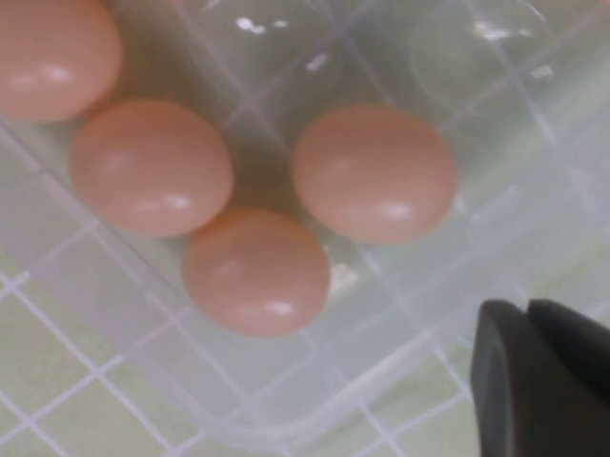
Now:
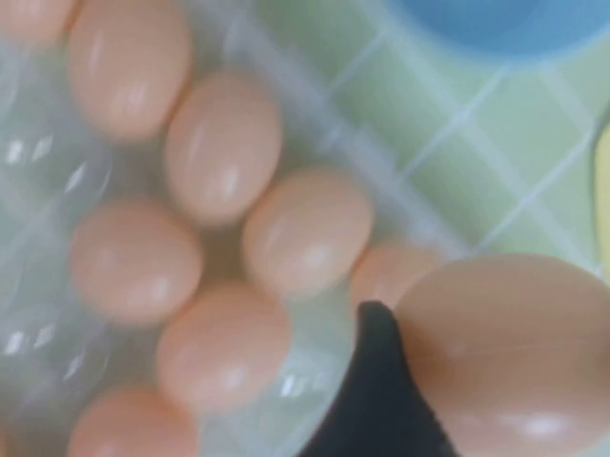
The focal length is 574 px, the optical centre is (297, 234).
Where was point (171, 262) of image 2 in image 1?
out of view
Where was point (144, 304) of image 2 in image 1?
out of view
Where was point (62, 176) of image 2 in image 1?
out of view
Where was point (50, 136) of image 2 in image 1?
out of view
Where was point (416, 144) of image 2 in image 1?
out of view
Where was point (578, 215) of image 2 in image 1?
out of view
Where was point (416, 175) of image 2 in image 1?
out of view
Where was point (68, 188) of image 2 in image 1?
out of view
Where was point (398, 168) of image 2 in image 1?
out of view
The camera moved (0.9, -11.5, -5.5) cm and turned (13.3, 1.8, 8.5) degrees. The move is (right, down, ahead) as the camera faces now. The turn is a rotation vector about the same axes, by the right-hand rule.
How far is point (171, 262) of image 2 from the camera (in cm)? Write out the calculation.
In image 1: out of view, so can't triangulate
Estimated depth: about 21.6 cm
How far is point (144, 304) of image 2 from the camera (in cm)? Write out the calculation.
In image 1: out of view, so can't triangulate
Estimated depth: about 21.7 cm
